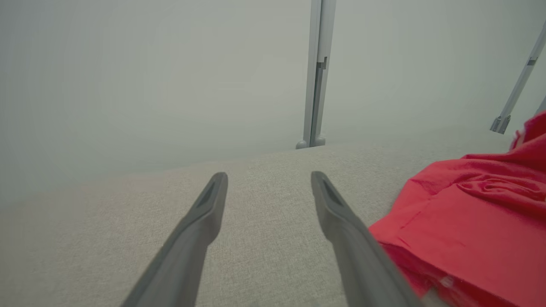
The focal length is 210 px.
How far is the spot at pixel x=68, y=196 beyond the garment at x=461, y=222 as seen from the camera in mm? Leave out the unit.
110

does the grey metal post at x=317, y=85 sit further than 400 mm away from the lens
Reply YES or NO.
YES

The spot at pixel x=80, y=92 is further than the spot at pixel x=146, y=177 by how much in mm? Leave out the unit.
143

